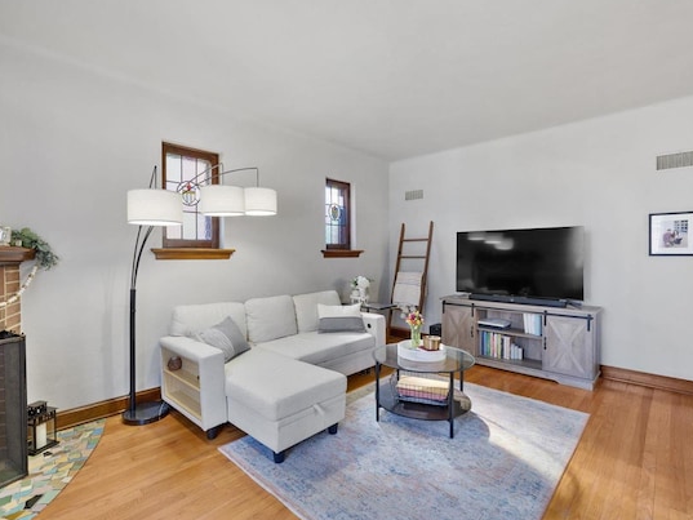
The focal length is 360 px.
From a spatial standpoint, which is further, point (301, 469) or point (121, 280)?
point (121, 280)

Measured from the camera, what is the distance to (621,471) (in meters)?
2.26

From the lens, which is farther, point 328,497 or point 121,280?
point 121,280

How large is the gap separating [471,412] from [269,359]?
1748 millimetres

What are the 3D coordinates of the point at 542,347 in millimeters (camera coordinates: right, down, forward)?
(2100, 943, 3924)

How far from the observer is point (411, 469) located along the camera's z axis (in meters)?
2.24

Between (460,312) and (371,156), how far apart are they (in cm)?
261

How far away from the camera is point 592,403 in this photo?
10.8 ft

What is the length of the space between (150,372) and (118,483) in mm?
1141

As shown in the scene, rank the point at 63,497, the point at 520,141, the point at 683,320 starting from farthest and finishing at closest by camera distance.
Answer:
1. the point at 520,141
2. the point at 683,320
3. the point at 63,497

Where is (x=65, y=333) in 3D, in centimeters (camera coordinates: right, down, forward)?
(-211, 55, 262)

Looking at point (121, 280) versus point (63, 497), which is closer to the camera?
point (63, 497)

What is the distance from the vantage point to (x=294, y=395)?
7.49 ft

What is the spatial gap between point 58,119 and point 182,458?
2.58m

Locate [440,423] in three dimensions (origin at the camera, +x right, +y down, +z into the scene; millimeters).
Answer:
(726, 1271, 2809)

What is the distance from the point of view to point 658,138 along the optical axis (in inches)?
142

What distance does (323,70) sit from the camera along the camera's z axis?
9.21 feet

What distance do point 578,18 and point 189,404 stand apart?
3.76 meters

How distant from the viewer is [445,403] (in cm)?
281

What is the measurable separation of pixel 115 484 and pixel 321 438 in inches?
50.4

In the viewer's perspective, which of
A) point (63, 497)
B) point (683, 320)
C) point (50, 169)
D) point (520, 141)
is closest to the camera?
point (63, 497)

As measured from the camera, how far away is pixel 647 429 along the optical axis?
2816mm

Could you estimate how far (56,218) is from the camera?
2.58 meters
